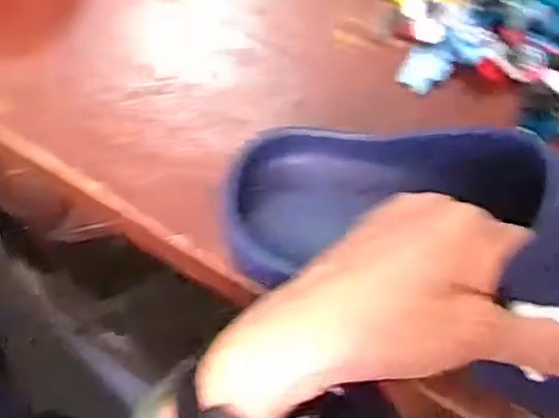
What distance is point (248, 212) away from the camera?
34.9 cm

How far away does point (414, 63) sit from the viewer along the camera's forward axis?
0.395 meters

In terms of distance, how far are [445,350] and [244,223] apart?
0.419ft

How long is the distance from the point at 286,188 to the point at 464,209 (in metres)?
0.108

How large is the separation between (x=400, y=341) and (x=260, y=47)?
229mm

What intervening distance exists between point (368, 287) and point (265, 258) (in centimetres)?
9.8

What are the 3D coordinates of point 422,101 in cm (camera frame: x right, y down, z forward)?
(8.3, -6.3, 39.5)

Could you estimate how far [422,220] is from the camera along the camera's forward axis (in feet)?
0.887

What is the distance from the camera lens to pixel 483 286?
26.3 cm

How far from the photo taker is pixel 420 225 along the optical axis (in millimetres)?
269

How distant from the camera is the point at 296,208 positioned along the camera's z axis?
1.163ft

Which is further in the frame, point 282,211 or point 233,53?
point 233,53

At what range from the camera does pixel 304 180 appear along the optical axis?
1.157 feet

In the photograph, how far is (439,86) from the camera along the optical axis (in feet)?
1.304

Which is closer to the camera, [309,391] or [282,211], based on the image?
[309,391]

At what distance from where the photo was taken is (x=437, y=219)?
0.882ft

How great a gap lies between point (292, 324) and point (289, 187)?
9.9 centimetres

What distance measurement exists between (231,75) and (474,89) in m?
0.145

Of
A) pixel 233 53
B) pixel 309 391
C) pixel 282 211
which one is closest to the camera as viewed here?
pixel 309 391

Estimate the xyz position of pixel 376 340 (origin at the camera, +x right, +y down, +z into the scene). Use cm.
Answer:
(3.6, 4.8, 26.2)

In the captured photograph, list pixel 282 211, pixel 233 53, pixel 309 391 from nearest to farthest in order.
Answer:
pixel 309 391, pixel 282 211, pixel 233 53

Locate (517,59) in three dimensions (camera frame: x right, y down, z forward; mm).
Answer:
(138, -87, 388)
